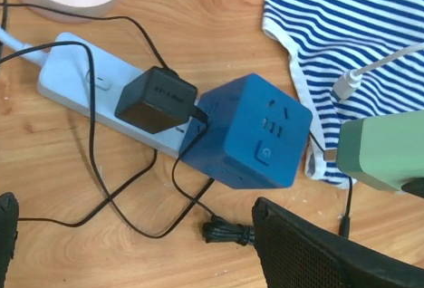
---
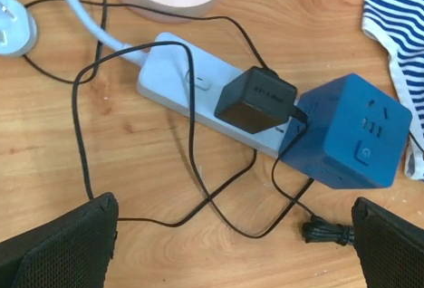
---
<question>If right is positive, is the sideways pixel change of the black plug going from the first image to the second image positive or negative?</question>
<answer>positive</answer>
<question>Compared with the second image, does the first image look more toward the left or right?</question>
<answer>right</answer>
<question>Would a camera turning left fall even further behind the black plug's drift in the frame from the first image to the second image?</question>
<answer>yes</answer>
